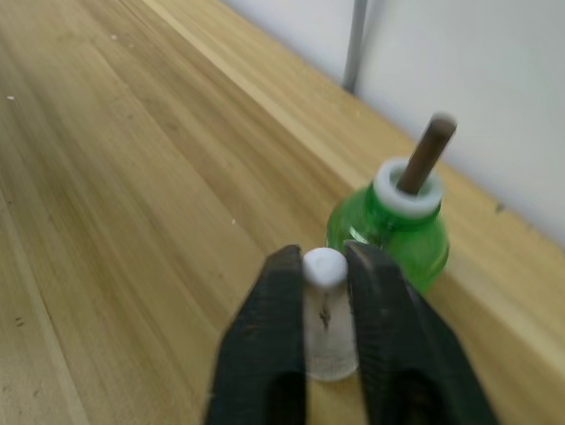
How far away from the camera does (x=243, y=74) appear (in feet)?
0.884

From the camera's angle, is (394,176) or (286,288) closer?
(286,288)

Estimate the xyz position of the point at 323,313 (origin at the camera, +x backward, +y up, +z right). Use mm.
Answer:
(-98, -27, 11)

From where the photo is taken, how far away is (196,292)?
166 mm

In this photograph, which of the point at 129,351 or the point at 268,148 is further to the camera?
the point at 268,148

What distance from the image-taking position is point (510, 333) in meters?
0.157

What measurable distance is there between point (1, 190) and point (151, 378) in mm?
135

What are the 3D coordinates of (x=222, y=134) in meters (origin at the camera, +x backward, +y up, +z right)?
(-0.229, 0.047, -0.036)

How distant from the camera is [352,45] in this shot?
280 mm

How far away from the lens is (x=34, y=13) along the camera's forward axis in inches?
12.50

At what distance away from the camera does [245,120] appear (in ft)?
0.777

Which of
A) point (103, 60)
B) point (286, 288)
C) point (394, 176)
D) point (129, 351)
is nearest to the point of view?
point (286, 288)

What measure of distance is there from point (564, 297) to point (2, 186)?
0.287 metres

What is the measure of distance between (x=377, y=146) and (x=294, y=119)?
55mm

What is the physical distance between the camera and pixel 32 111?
238 mm

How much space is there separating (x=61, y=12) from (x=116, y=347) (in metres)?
0.307

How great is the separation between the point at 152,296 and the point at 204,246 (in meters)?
0.032

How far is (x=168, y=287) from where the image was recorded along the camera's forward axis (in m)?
0.167

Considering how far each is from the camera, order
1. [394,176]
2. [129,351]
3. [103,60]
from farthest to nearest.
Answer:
[103,60] > [129,351] > [394,176]

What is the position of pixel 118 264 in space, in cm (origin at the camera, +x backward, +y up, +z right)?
(-17.3, -2.4, -7.5)

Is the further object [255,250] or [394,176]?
[255,250]

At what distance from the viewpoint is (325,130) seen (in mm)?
234

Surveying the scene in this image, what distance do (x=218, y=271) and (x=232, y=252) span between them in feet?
0.037
